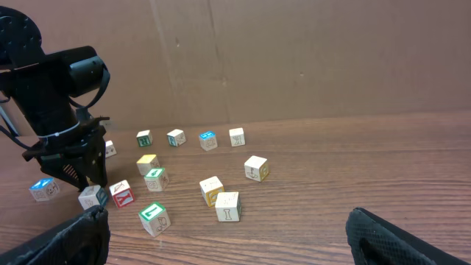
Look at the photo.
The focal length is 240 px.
If a banner gradually covered the image from the top down, which of the yellow-sided cube located at 148,162 or the wooden cube located at 154,218 would be hidden first? Format: JSON
Answer:
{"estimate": "the yellow-sided cube"}
After a horizontal flip of this frame, like a selfie preview, where would the yellow-sided cube located at 148,162 appear: right or left? Format: JSON
Answer:
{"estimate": "right"}
To set a sponge in the same half of the image as the green-faced cube located at 156,179, should the robot put it in the right or left half? Format: JSON
Answer:
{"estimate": "left"}
A scan reads the image's pixels row by row starting from the top. Which does it reach first, the yellow-sided cube located at 148,162 or the wooden cube located at 154,218? Format: JSON
Answer:
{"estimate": "the yellow-sided cube"}
If this image were split down the middle into two tiles, which tile would lack the green-faced cube located at 156,179, right or left? Format: JSON
Answer:
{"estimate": "right"}
